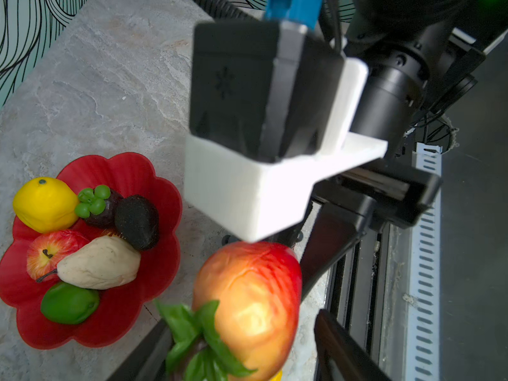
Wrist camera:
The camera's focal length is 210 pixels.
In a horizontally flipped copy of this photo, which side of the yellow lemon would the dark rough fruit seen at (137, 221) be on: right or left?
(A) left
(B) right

(A) left

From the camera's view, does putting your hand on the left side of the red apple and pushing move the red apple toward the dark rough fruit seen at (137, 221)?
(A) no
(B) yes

(B) yes

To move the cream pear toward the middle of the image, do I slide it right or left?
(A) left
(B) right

(B) right

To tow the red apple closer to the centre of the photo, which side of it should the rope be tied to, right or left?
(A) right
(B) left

(A) right

